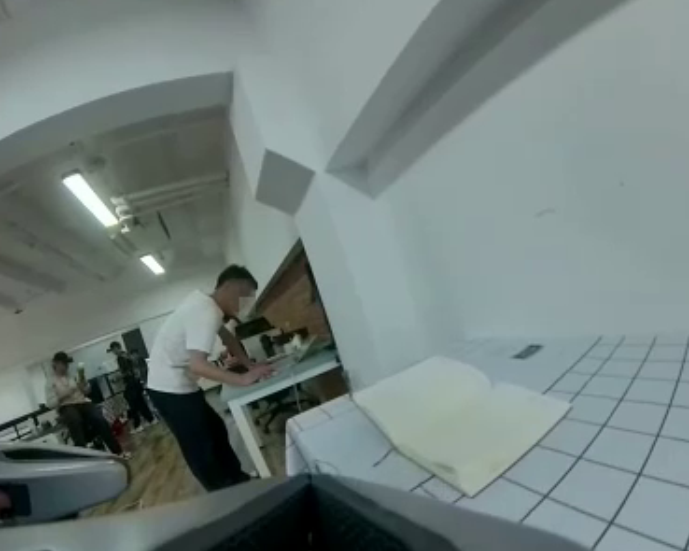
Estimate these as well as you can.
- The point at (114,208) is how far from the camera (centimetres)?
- About 250.7 cm.
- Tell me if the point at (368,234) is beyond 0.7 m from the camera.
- yes
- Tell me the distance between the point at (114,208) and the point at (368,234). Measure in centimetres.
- roughly 296.9 cm
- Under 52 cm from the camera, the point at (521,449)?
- yes
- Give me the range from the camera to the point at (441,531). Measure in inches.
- About 2.1 in from the camera.
